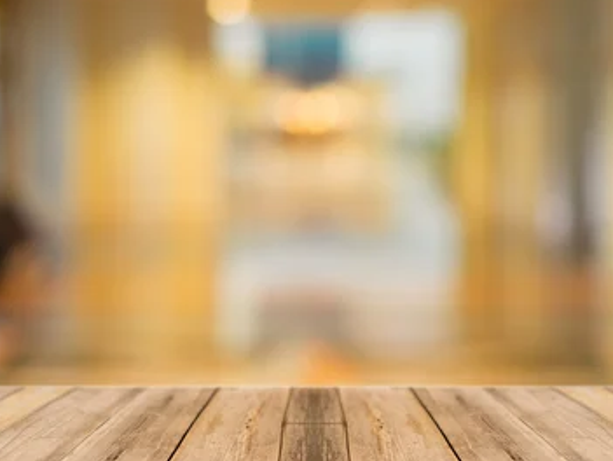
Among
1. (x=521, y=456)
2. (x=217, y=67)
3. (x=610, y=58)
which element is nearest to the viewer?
(x=521, y=456)

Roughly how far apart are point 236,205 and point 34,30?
256 inches

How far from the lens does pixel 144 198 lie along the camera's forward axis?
15984 mm

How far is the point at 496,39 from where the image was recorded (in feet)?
56.0

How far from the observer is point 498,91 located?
1707 cm

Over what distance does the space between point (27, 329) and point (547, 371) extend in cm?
325

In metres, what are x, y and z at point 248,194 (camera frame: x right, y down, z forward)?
(-1.24, -0.77, 23.82)

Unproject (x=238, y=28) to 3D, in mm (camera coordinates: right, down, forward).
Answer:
(-1518, -4499, 24747)

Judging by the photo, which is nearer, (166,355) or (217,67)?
(166,355)

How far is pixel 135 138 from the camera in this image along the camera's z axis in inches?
627

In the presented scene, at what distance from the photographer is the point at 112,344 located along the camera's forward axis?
20.5 feet

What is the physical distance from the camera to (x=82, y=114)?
15643 millimetres

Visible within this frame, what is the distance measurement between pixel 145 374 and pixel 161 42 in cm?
1128

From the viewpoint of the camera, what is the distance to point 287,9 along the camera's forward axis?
18.4 meters

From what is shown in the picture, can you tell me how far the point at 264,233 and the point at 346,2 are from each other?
4.51 metres

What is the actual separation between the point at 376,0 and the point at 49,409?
51.8 feet

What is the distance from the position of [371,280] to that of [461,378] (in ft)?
13.8

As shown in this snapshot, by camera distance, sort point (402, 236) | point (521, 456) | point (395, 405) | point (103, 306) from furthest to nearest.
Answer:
point (402, 236), point (103, 306), point (395, 405), point (521, 456)

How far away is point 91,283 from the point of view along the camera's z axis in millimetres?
9413

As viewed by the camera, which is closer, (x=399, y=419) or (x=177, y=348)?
(x=399, y=419)

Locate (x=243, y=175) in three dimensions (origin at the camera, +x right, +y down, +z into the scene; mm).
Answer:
(-1547, -1355, 27336)

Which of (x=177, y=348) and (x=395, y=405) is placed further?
(x=177, y=348)

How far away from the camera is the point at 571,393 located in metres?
1.94
